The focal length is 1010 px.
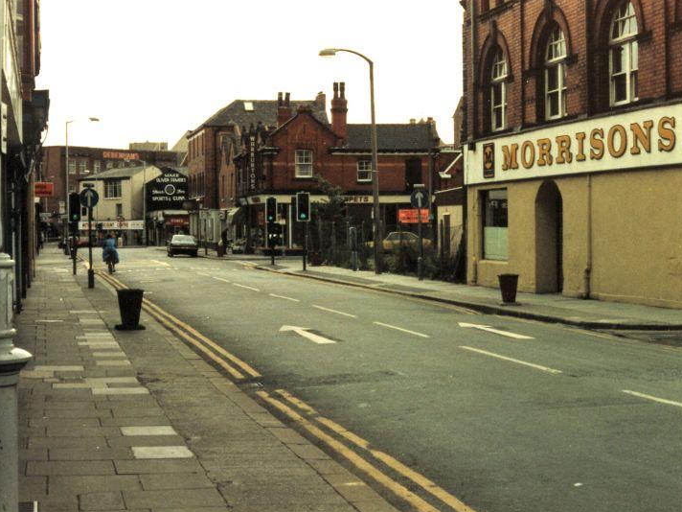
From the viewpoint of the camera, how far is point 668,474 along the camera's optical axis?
7.38 metres

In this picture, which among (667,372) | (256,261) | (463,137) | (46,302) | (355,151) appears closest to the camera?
(667,372)

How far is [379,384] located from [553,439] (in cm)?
362

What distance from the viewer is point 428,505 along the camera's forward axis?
6.70 m

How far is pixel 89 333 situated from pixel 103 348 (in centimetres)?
252

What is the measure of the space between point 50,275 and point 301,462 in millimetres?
34867

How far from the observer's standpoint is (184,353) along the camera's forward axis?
15.2 m

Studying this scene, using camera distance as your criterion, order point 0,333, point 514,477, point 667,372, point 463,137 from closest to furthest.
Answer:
point 0,333 → point 514,477 → point 667,372 → point 463,137

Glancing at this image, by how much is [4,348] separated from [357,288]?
92.2 ft

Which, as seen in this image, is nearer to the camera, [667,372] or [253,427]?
[253,427]

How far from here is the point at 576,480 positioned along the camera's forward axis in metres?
7.27

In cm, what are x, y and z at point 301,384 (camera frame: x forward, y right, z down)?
(1225, -48, 156)

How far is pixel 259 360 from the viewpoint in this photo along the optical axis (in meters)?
14.4

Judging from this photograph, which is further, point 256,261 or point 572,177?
point 256,261

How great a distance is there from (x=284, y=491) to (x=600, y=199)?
20.3 metres

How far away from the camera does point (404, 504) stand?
675 centimetres

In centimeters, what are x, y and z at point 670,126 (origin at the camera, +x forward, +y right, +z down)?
(2266, 742, -293)

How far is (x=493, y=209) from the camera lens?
32.2 m

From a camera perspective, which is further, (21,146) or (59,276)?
(59,276)

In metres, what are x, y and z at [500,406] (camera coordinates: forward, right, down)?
(10.46, 1.66, 1.56)

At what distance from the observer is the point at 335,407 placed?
10.6 meters

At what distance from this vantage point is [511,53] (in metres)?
30.6

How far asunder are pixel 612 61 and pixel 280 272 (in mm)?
21068
